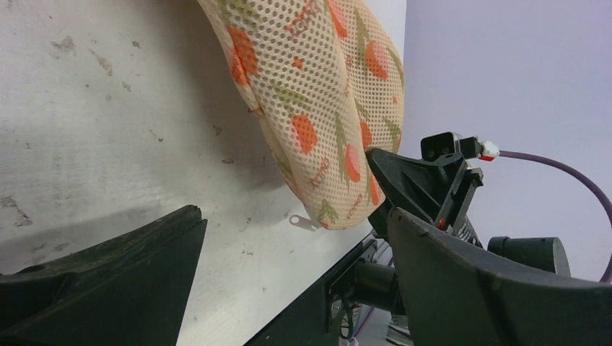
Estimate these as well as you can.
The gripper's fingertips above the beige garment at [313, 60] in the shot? No.
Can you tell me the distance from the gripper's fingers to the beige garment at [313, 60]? 75 mm.
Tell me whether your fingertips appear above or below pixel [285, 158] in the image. Below.
